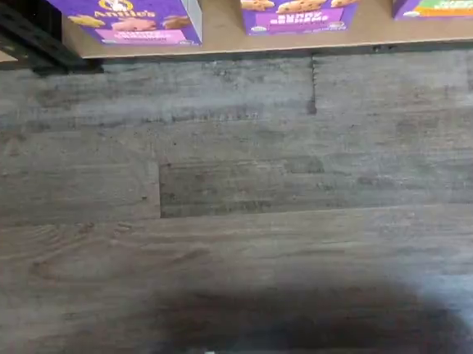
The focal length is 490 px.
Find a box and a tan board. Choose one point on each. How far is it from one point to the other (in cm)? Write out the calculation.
Box: at (133, 2), depth ≈ 50.9 cm
Tan board: at (373, 28), depth ≈ 67.4 cm
Gap across the image ≈ 28.9 cm
Depth gap = 67.4 − 50.9 = 16.5 cm
Distance = √(gap across the image² + depth gap²) = √(28.9² + 16.5²) = 33.3 cm
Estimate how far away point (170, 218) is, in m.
0.740
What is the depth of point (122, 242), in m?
0.742
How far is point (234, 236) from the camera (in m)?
0.731
